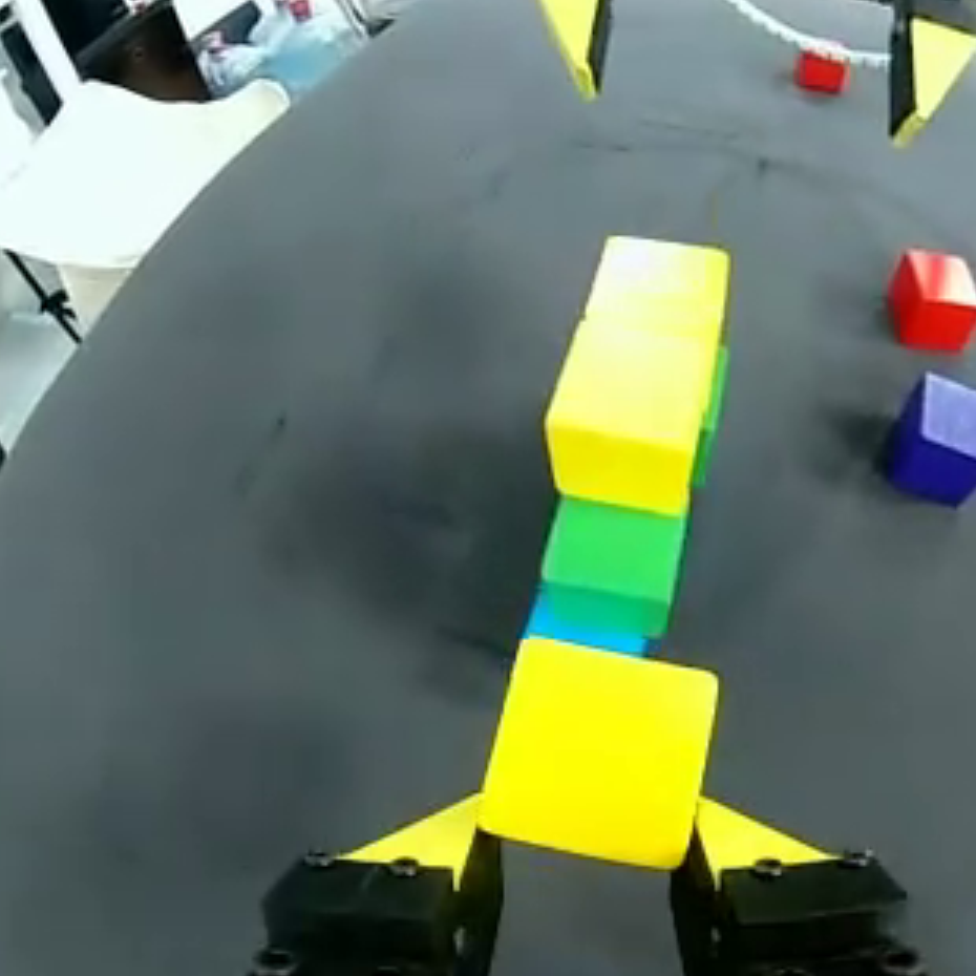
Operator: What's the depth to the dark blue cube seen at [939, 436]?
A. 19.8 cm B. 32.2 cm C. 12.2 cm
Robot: A. 19.8 cm
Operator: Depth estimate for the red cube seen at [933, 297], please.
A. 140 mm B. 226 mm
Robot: B. 226 mm
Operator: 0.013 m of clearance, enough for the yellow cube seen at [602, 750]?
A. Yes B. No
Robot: B. No
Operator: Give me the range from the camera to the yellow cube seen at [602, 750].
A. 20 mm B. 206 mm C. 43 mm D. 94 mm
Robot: D. 94 mm
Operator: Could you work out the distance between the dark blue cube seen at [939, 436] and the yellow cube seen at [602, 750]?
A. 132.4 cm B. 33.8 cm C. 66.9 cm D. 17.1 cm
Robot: D. 17.1 cm
